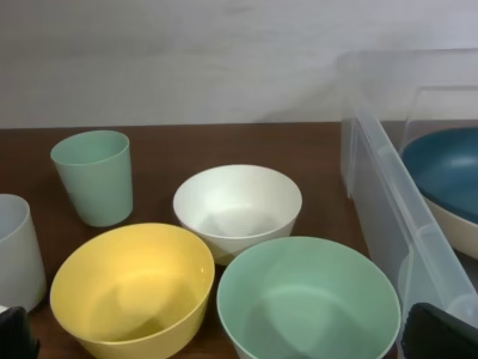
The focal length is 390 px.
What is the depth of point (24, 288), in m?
0.305
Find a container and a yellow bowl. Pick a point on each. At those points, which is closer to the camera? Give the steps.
Container: pixel (417, 92), depth ≈ 43.3 cm
Yellow bowl: pixel (130, 290), depth ≈ 31.0 cm
Compare the depths: 31.0 < 43.3
Closer: yellow bowl
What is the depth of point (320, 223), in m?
0.402
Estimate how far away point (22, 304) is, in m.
0.310
